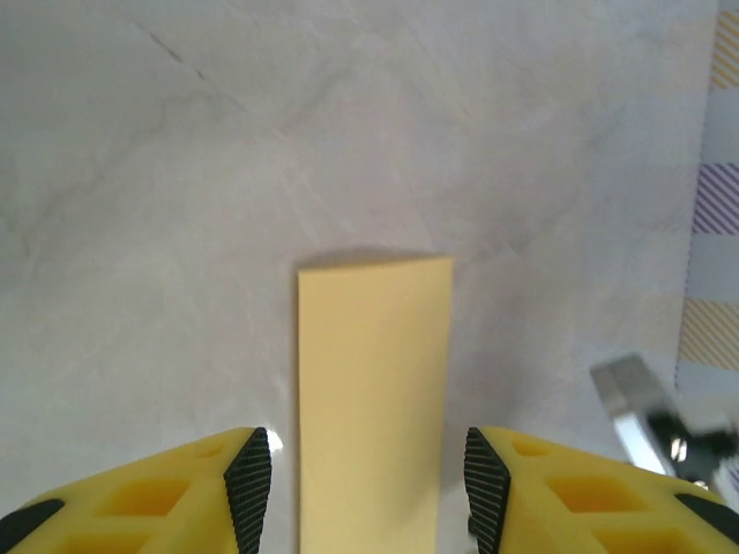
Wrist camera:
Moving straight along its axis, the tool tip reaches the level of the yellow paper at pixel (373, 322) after 10.5 cm.
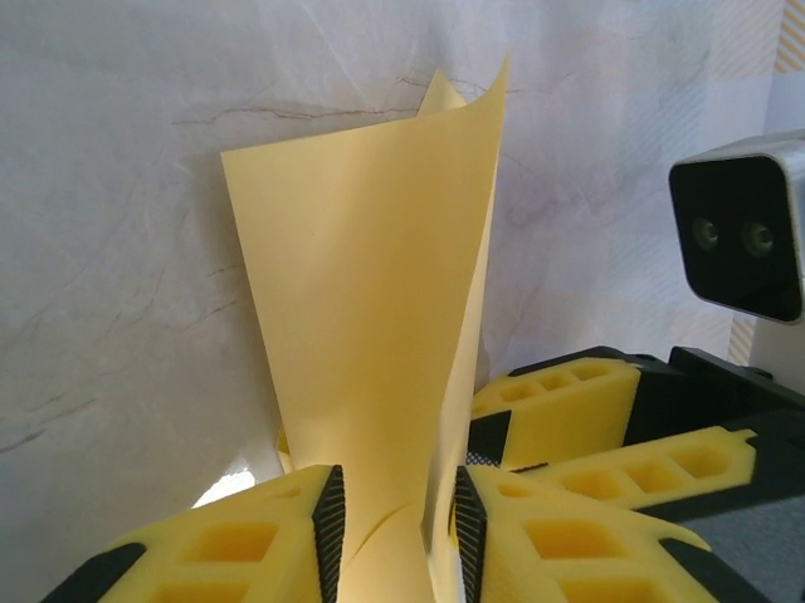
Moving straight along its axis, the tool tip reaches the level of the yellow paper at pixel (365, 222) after 3.6 cm.
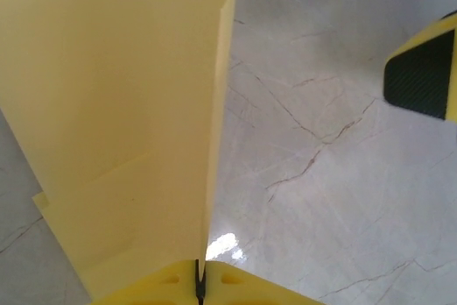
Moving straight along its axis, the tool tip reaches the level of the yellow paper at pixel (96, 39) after 3.1 cm.
